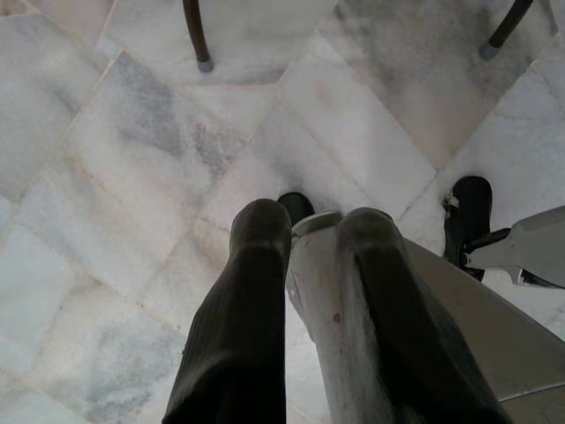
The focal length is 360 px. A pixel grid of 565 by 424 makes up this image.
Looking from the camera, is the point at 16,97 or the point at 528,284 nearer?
the point at 528,284

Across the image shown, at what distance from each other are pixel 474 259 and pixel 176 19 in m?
0.60

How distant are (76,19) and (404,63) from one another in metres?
0.54

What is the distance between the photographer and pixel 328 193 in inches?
23.99

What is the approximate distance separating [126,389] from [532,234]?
2.289ft

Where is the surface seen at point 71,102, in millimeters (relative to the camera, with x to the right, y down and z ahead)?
(-358, -177, 604)

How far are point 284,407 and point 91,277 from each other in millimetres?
675

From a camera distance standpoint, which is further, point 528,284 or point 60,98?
point 60,98

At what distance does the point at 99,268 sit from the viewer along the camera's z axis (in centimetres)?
63.4

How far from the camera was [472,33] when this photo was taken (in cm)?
57.9

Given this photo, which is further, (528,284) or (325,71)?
(325,71)

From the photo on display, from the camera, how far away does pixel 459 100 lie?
591mm

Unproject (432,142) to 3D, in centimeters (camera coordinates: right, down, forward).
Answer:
(25.0, -10.8, 59.9)

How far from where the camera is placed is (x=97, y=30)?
0.59 m

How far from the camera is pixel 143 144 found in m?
0.61

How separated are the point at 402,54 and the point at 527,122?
23.9 centimetres

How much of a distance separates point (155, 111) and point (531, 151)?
633mm

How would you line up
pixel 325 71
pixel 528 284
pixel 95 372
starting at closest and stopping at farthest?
1. pixel 528 284
2. pixel 325 71
3. pixel 95 372

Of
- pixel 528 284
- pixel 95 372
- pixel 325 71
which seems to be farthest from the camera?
pixel 95 372

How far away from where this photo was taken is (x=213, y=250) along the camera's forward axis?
623 mm

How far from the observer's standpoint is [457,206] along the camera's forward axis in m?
0.58

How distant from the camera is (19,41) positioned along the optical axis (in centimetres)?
59.6

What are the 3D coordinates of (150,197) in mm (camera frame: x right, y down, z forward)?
(-229, -17, 618)
